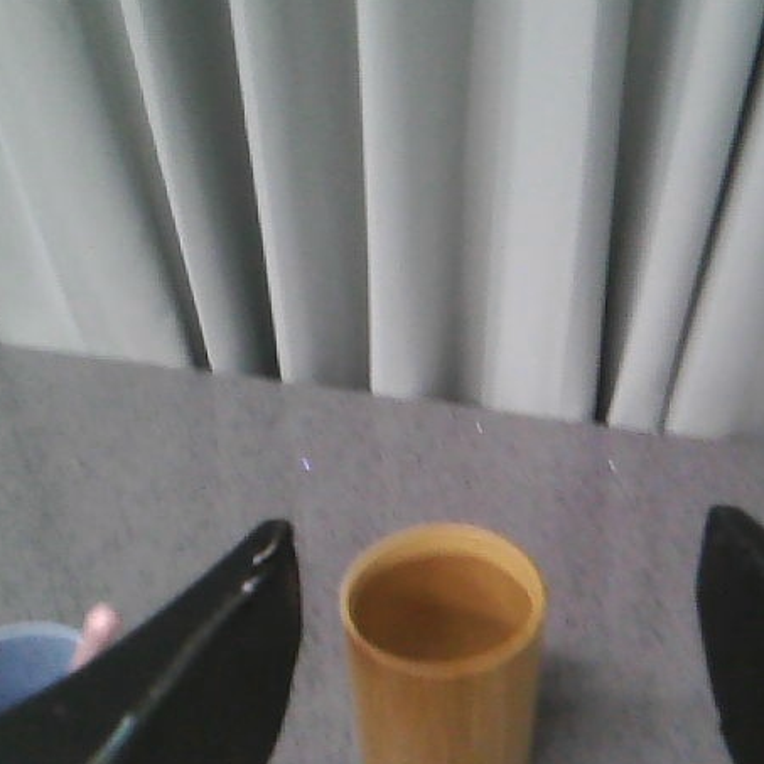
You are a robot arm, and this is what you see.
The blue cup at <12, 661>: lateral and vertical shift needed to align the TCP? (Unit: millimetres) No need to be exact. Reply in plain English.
205 mm to the left and 174 mm down, then it's aligned.
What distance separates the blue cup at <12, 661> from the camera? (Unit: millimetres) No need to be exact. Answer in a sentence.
It's roughly 349 mm from the lens.
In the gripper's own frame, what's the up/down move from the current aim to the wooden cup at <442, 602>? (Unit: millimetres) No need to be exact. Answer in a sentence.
Go 160 mm down.
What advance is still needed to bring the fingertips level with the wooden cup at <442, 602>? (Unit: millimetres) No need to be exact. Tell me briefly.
The wooden cup at <442, 602>: 202 mm.
